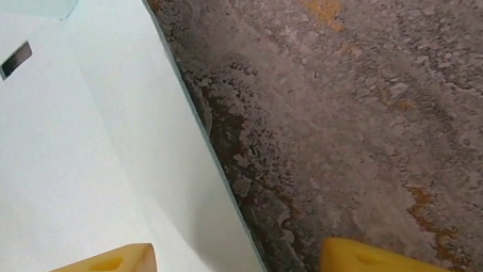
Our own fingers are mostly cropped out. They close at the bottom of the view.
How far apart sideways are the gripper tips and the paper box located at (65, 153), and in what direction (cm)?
5.6 to the left
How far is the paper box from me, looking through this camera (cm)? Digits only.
13.5
